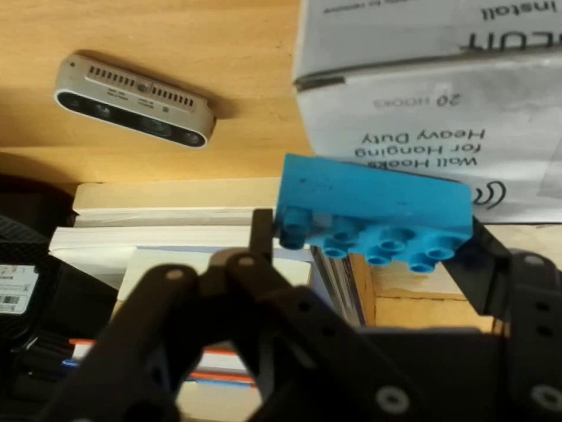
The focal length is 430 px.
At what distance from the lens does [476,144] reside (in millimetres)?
131

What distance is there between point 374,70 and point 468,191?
6.3 centimetres

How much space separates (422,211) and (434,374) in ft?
0.23

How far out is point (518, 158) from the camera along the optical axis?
5.29 inches

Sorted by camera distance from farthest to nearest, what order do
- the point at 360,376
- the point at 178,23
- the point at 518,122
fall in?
the point at 178,23 → the point at 518,122 → the point at 360,376

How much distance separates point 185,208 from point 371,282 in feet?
0.77

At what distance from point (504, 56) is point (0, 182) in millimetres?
405

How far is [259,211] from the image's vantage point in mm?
159

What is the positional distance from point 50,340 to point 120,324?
31.4 cm

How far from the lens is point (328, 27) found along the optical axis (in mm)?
123

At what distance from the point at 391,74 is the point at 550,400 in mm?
79

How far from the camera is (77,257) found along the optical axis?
35.4 cm

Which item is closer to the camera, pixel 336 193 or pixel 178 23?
pixel 336 193

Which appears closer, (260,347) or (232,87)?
(260,347)

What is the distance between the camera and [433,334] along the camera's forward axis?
0.09 metres

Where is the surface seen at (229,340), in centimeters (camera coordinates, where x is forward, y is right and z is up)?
(12.0, -1.4, -3.6)

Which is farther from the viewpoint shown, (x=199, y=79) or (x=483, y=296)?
(x=199, y=79)

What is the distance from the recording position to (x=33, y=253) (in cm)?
37.3

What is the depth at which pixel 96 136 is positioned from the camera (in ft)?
1.00

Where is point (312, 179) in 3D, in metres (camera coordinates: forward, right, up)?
(0.145, 0.011, 0.011)

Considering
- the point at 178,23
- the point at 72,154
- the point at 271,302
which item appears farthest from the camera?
the point at 72,154

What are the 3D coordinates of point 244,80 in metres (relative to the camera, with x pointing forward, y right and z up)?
(0.244, -0.021, 0.074)

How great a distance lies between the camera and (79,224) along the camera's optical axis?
360 mm
